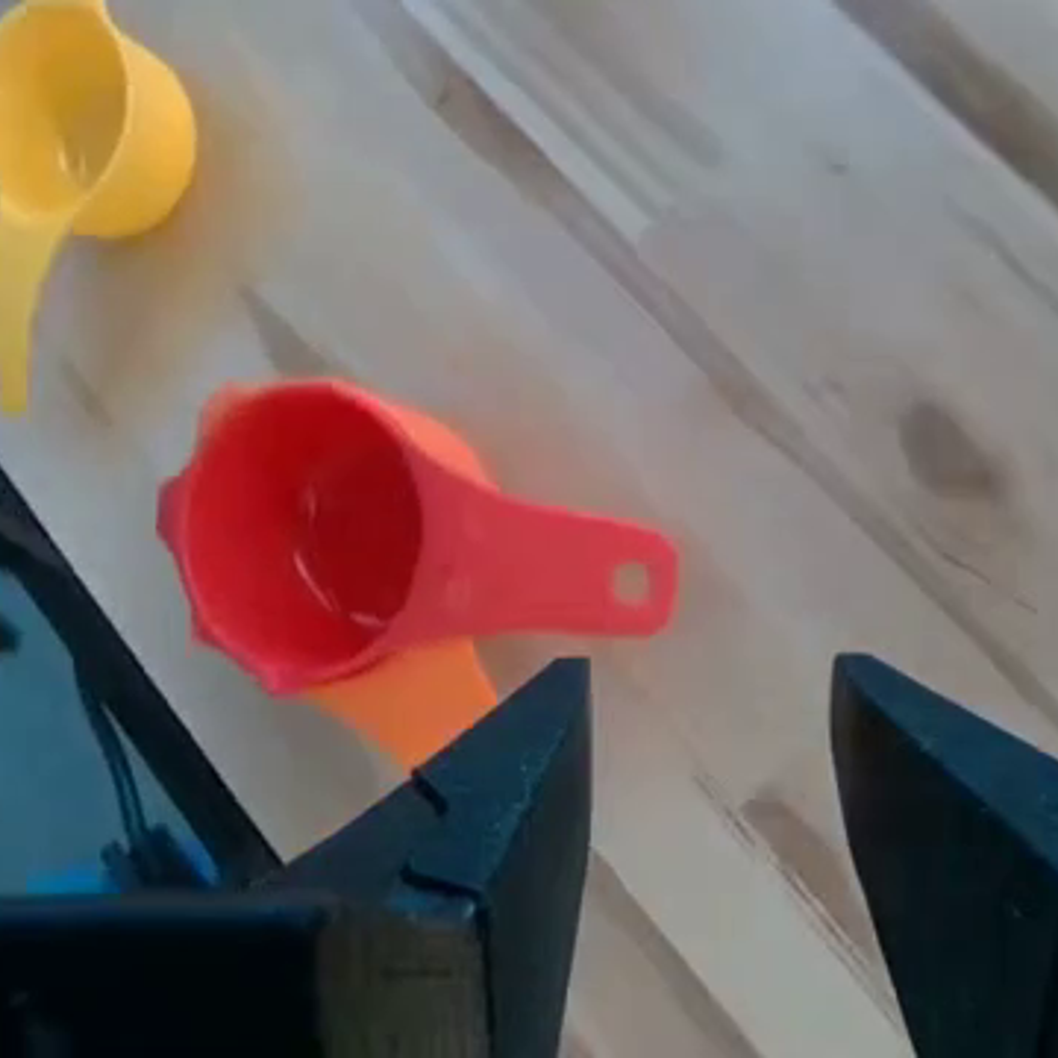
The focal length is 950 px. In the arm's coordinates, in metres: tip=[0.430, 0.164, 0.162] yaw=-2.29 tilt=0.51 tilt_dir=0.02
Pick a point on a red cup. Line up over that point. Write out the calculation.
Red cup: at (321, 530)
Spot straight below the gripper: (883, 603)
Error right in the image ≈ -0.164 m
Error up in the image ≈ 0.020 m
Image right, in the arm's axes = (cos(yaw), sin(yaw)) = (cos(-2.29), sin(-2.29)) = (-0.659, -0.752)
Image up, in the arm's axes = (-sin(yaw), cos(yaw)) = (0.752, -0.659)
Move = error right × image right + error up × image up = -0.164 × (-0.659, -0.752) + 0.020 × (0.752, -0.659) = (0.123, 0.110) m
Goal = tip + move = (0.430, 0.164) + (0.123, 0.110) = (0.553, 0.274) m
Distance to move = √(0.123² + 0.110²) = 0.165 m
Already lined up (within 0.02 m)? 0.165 ≥ 0.02, so no
